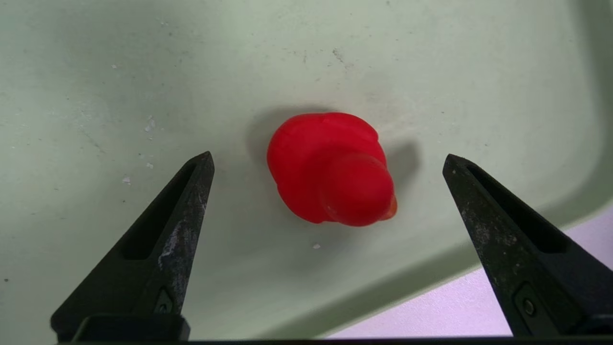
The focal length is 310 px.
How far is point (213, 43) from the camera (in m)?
0.128
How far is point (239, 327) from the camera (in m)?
0.154
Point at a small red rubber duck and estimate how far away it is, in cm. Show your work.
Pixel: (326, 156)
Opposite edges: (312, 113), (346, 224)
Size in the image = √((346 - 312)² + (224 - 113)²) = 116 px
Physical size ≈ 4.4 cm
Depth = focal length × physical size / size in the image = 310 × 4.4 / 116 = 11.8 cm
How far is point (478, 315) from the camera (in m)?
0.162
